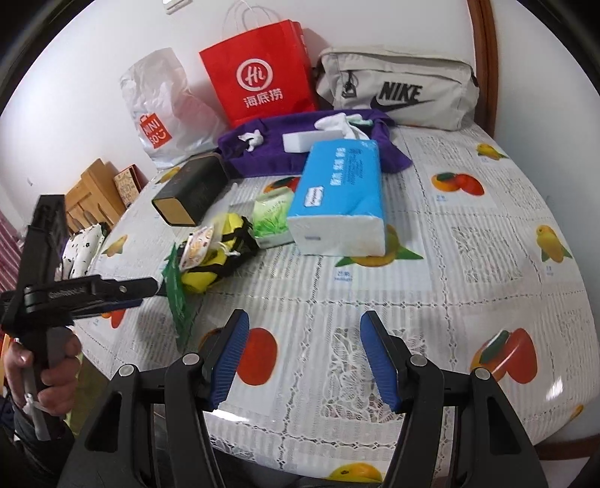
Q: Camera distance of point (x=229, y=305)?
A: around 225 millimetres
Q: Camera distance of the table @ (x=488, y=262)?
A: around 184 millimetres
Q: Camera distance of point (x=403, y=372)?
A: around 70 millimetres
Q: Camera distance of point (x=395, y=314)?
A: around 182 millimetres
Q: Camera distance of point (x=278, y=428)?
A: around 141 millimetres
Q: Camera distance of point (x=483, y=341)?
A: around 142 millimetres
